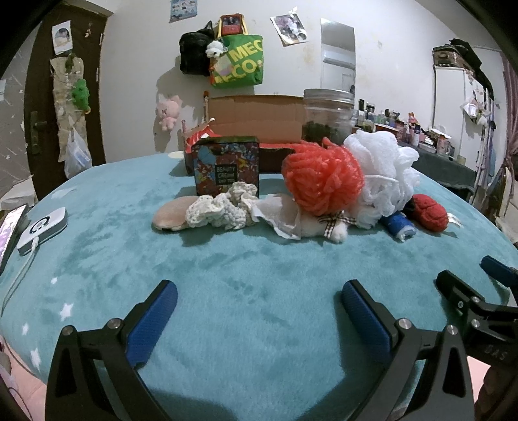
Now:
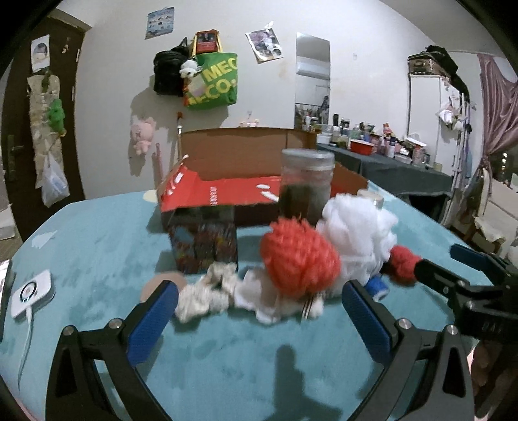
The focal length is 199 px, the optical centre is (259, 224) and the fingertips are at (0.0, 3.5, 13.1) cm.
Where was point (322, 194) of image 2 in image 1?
[343, 130]
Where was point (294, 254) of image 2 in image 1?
[316, 160]
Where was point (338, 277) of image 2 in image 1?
[361, 195]
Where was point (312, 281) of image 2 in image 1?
[335, 184]
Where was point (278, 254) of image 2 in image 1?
[300, 166]
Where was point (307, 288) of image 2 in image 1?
[330, 199]
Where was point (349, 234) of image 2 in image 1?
[371, 155]
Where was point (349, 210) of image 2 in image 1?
[370, 136]
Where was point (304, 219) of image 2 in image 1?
[326, 139]
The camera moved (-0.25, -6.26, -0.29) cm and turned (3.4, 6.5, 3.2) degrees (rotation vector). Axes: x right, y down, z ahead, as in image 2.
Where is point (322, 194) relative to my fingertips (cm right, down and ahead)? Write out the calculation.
Same point in image 1: (343, 130)
Lens distortion: too large to triangulate
Estimated depth: about 19.0 cm
Right of the camera: about 6.3 cm
Down from the camera: about -3.0 cm
From the fingertips = (right, down, depth) - fingertips = (6.3, -3.0, 19.0) - (0.0, 3.5, 13.1) = (6.3, -6.5, 5.9) cm
Would the fingertips close on that exact spot? no
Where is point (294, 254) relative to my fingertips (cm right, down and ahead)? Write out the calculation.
Same point in image 1: (316, 160)
Lens distortion: small
Without the rotation = (316, 160) rotated by (-3.4, -6.5, -3.2) degrees = (288, 172)
Shift in y = 172 - 254 = -82 px
Pixels from centre = 172 - 224 = -52 px
Depth = (focal length * move down - pixels from centre * move ahead) / shift = (199 * (-6.26) - (-52) * (-0.29)) / (-82) = (-1245.74 - 15.08) / (-82) = -1260.82 / (-82) = 15.4 cm
Right of the camera = (x - centre x) * depth / focal length = (294 - 259) * 15.4 / 199 = 2.7 cm
Down from the camera = (y - centre y) * depth / focal length = (254 - 224) * 15.4 / 199 = 2.3 cm
From the fingertips = (right, down, depth) - fingertips = (2.7, 2.3, 15.4) - (0.0, 3.5, 13.1) = (2.7, -1.2, 2.3) cm
Would the fingertips close on that exact spot? no
